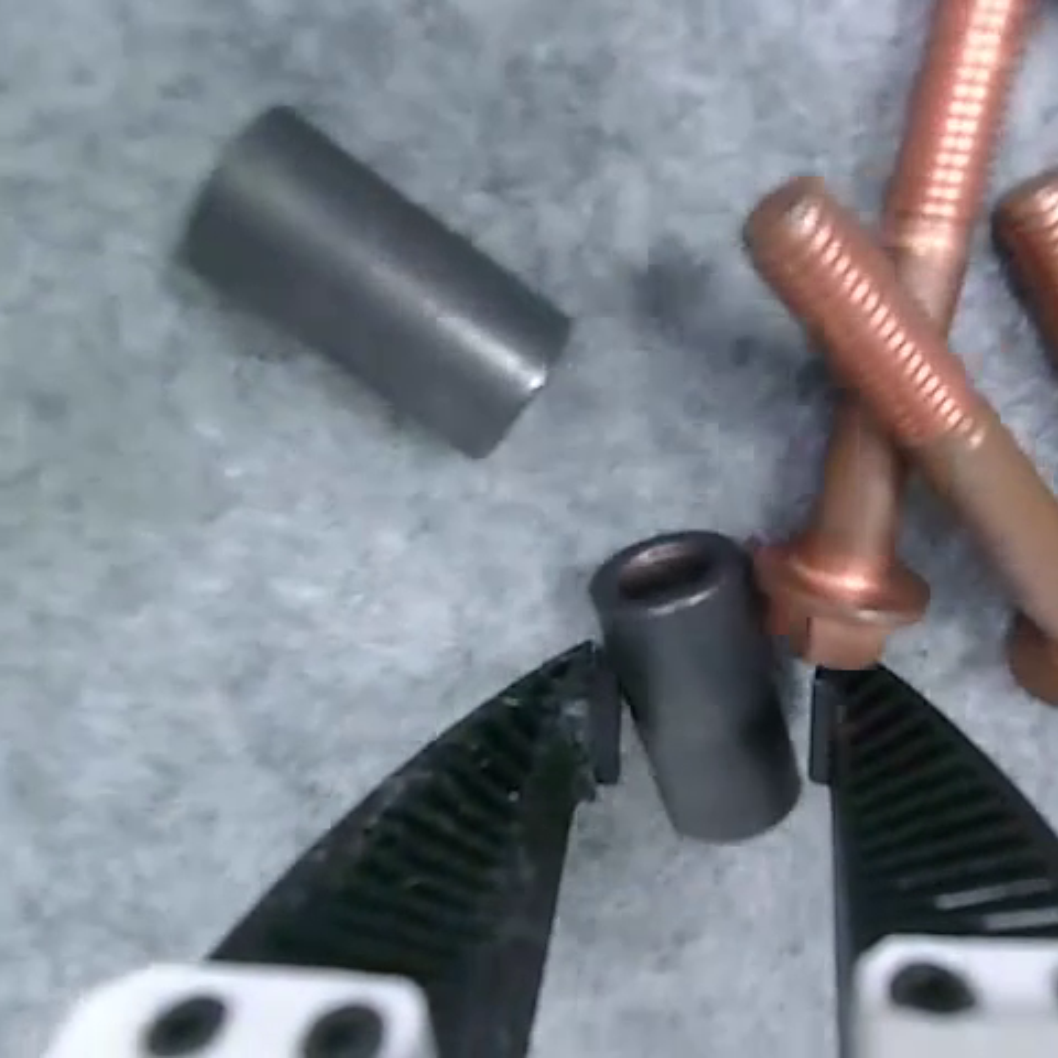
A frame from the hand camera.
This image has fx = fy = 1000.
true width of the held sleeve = 0.8 inches
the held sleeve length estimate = 1.7 inches
